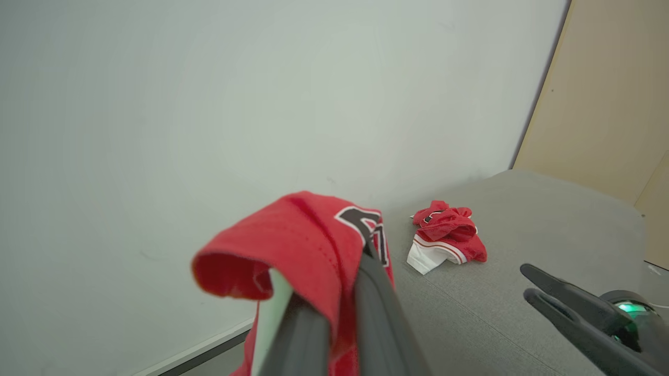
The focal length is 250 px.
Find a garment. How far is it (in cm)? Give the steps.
Pixel: (447, 241)
Opposite edges: (413, 240), (476, 227)
Apparent size = sqrt((476 - 413)**2 + (240 - 227)**2) = 64 px
Actual size ~ 13.1 cm
Depth = focal length * actual size / apparent size = 250 * 13.1 / 64 = 51.2 cm
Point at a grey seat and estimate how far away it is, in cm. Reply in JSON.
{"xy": [551, 225], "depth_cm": 68.9}
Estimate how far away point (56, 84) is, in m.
0.312
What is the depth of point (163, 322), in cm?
54.1
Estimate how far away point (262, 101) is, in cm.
49.5
